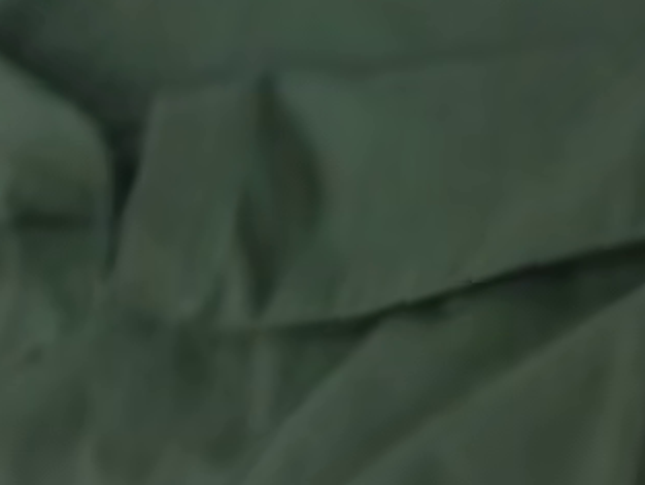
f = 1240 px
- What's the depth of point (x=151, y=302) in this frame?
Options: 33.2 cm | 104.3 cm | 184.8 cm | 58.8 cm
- 33.2 cm
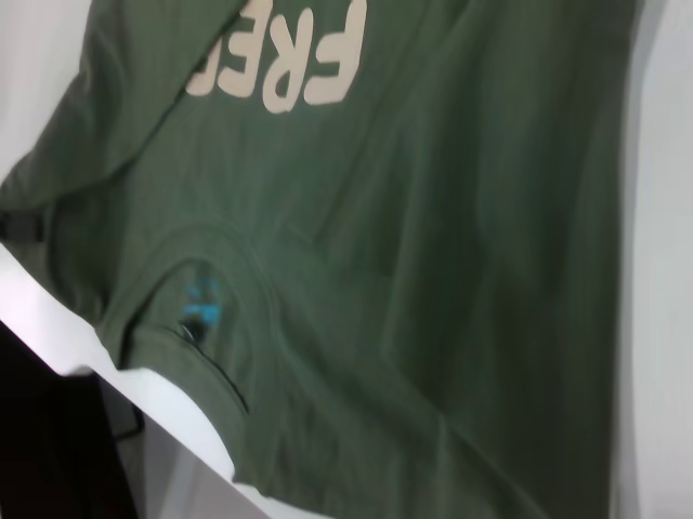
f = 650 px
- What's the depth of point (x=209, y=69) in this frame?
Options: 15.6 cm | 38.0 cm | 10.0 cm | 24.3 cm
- 38.0 cm
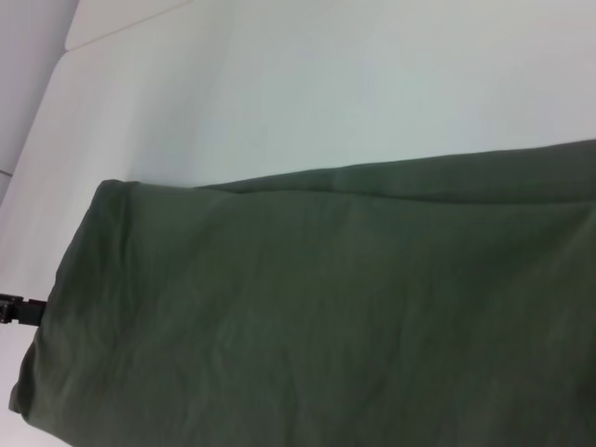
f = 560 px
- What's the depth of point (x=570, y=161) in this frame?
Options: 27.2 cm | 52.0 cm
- 27.2 cm
